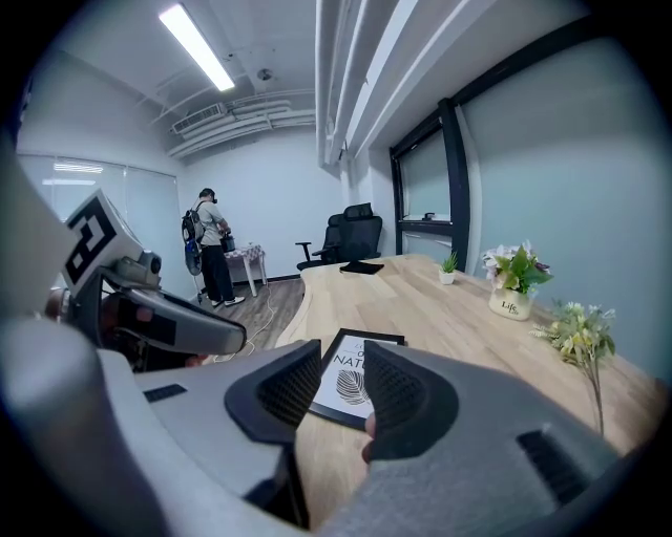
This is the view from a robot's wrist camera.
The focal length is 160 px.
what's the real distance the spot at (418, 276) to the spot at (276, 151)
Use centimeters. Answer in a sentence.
That's roughly 300.1 centimeters.
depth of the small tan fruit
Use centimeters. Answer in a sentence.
I can't spot any small tan fruit.
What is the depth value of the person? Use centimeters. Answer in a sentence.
I'd say 178.3 centimeters.
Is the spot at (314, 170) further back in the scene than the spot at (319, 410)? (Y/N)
Y.
